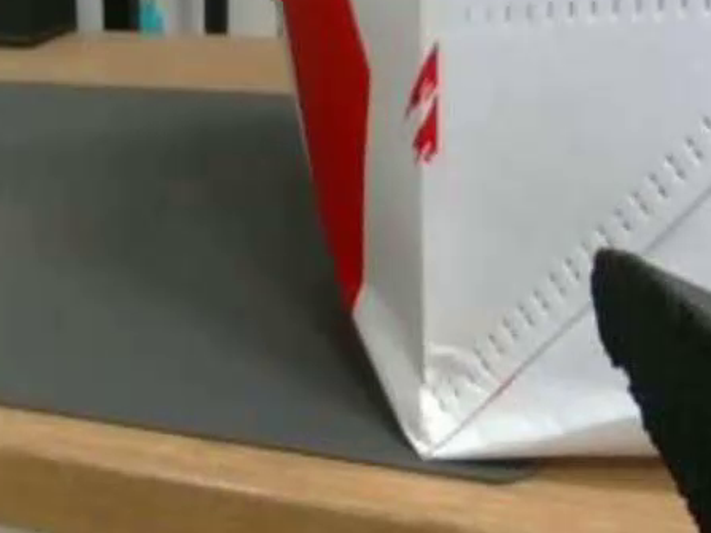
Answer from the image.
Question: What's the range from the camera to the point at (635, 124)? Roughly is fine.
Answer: 24cm

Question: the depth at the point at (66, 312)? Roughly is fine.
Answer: 32cm

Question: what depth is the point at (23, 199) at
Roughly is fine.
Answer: 41cm

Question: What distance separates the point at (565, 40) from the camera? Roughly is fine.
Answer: 23cm

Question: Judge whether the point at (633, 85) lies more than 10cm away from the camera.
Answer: yes

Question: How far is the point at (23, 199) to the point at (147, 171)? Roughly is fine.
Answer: 8cm

